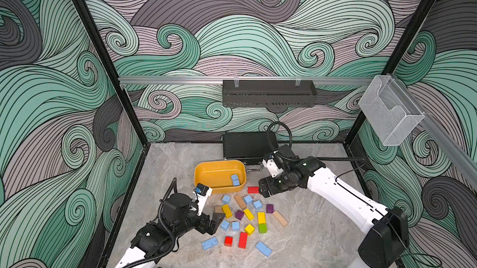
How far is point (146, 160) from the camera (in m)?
1.152
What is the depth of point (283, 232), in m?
0.900
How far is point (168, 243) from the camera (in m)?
0.531
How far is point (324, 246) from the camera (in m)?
0.860
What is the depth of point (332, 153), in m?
1.190
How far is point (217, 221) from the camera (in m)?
0.658
